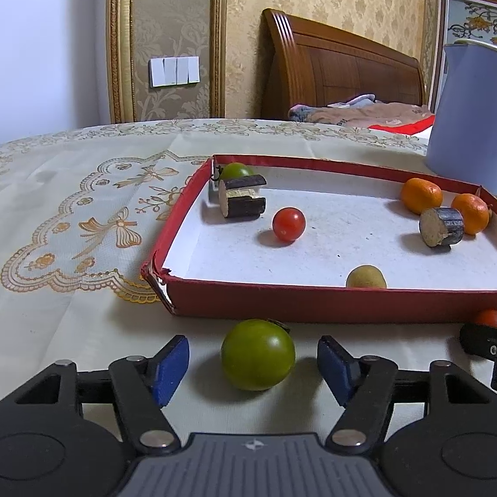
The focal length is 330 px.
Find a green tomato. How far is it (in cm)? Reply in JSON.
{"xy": [231, 171], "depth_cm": 29.4}
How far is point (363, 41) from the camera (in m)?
1.42
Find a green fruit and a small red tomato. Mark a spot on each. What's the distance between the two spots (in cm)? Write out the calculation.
Green fruit: pixel (257, 352), depth ≈ 13.1 cm
Small red tomato: pixel (289, 220), depth ≈ 24.5 cm
Offset in the image plane ≈ 7.4 cm
Depth offset = 24.5 - 13.1 = 11.4 cm
Straight-line distance = √(offset in the image plane² + depth offset²) = √(7.4² + 11.4²) = 13.6 cm
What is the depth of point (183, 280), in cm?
16.3
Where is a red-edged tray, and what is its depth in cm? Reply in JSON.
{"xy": [212, 266], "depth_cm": 22.7}
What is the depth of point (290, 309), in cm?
17.4
